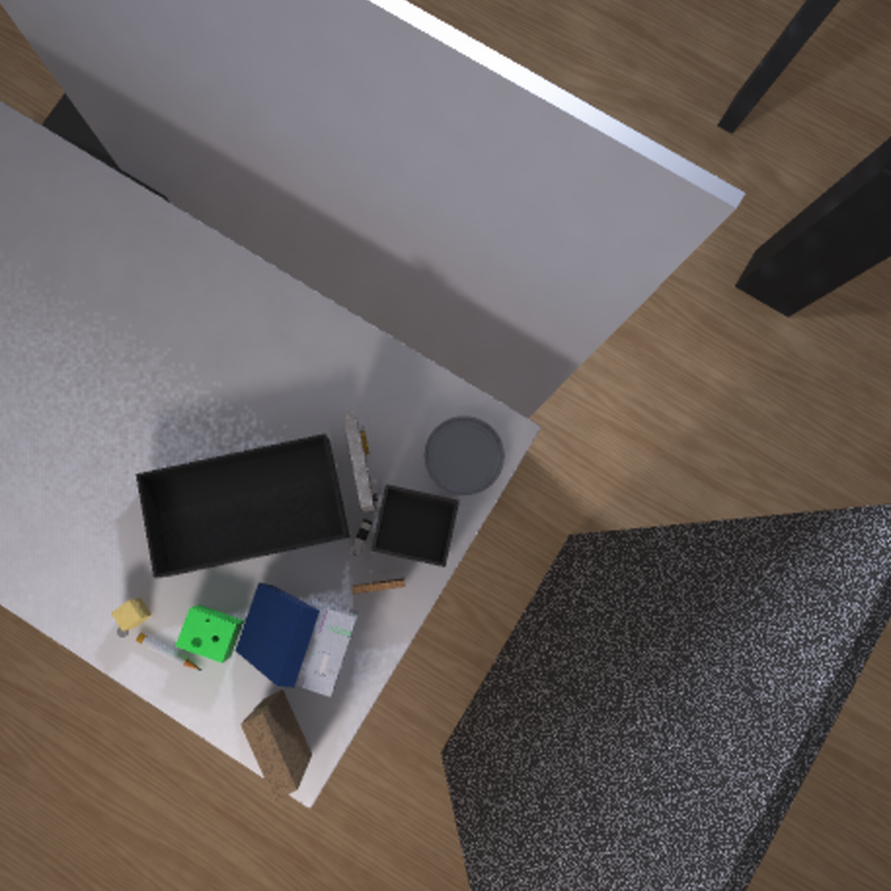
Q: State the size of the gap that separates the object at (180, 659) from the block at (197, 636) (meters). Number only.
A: 0.021
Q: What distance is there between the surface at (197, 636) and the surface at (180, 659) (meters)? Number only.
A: 0.071
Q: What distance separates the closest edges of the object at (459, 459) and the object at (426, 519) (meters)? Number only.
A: 0.017
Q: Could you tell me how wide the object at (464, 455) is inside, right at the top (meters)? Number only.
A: 0.133
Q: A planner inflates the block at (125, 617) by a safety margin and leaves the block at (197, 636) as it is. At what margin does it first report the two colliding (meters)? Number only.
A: 0.072
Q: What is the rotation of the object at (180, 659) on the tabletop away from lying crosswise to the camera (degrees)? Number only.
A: 26
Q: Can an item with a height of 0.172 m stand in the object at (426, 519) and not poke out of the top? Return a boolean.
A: False
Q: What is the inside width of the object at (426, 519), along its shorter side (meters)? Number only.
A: 0.100
